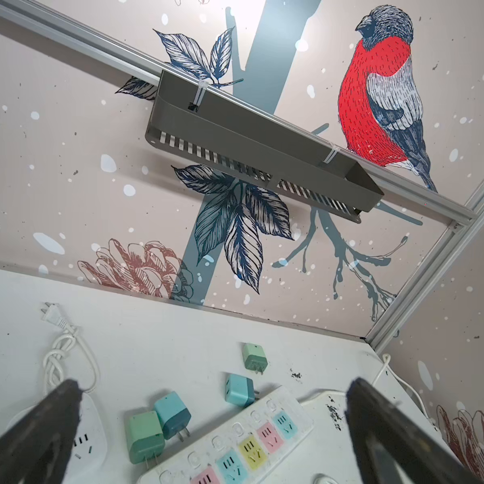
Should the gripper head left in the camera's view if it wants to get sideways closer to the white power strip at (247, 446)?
No.

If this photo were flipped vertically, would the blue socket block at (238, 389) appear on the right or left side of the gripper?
Right.

